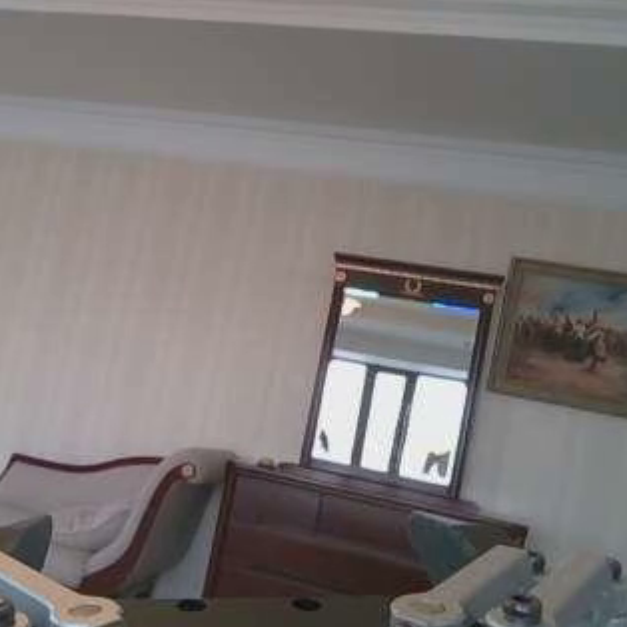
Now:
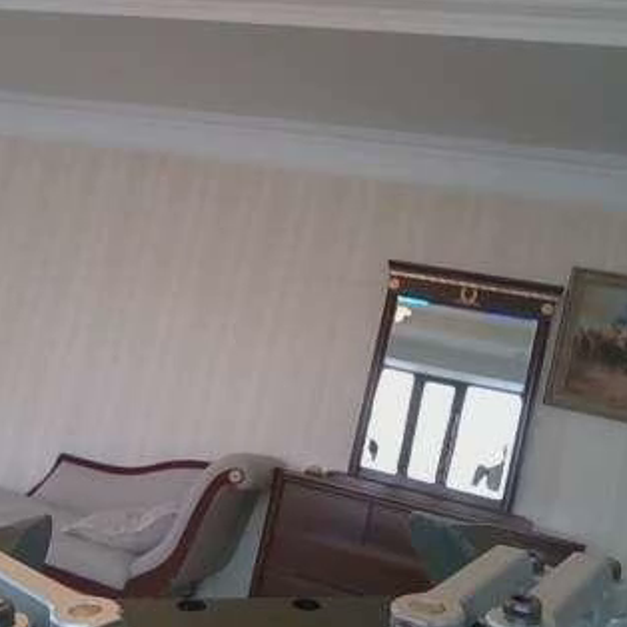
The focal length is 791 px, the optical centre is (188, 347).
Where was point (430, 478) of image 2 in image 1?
[383, 467]
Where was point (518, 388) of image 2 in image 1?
[462, 376]
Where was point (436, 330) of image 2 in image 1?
[382, 321]
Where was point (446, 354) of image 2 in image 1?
[393, 345]
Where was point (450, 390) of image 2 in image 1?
[400, 380]
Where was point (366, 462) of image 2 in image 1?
[317, 453]
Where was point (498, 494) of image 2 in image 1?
[445, 480]
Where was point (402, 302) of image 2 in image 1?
[349, 294]
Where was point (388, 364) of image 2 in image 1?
[336, 356]
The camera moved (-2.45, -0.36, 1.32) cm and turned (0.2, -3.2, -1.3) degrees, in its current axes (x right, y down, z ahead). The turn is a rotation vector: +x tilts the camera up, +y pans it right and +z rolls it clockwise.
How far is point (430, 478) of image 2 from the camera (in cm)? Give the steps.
In image 1: (383, 467)
Lens distortion: small
With the camera's turn undone = (383, 467) rotated by (-0.2, 3.2, 1.3) degrees = (428, 477)
Shift in x = 428 - 430 = -2 px, too small to triangulate
Depth by eye ≈ 348.4 cm
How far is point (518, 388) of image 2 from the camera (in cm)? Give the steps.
In image 1: (462, 376)
Lens distortion: small
With the camera's turn undone = (462, 376) rotated by (-0.2, 3.2, 1.3) degrees = (512, 386)
Shift in x = 512 - 518 = -6 px, too small to triangulate
Depth by eye ≈ 342.9 cm
